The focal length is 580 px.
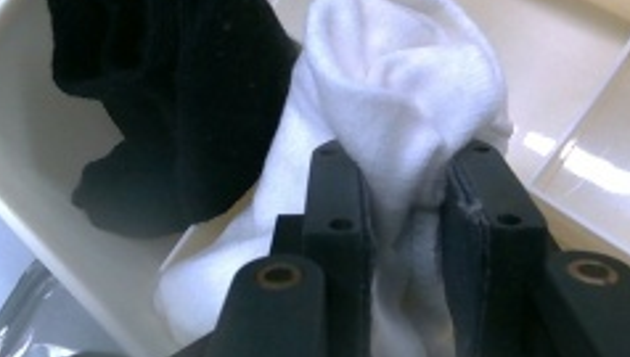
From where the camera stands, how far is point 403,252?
9.4 cm

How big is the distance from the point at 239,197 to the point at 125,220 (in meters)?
0.033

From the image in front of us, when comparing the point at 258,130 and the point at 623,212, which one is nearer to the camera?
the point at 258,130

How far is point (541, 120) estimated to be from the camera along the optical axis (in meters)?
0.161

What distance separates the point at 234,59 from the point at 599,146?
104 mm

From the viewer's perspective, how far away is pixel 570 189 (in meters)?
0.155

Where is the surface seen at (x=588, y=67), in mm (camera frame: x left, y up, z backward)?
(-78, 32, -158)

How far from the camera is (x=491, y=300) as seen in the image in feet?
0.239

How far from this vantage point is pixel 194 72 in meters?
0.114

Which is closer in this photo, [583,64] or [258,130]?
[258,130]

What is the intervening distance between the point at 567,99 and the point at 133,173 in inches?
4.69

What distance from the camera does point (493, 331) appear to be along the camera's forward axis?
0.241 feet

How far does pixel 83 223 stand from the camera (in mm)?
137

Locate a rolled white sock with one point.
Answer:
(393,83)

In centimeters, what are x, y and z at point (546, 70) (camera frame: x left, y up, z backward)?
(-6.8, 3.2, -16.2)

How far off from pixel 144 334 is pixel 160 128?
0.162 ft

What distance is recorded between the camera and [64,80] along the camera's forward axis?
0.405 feet
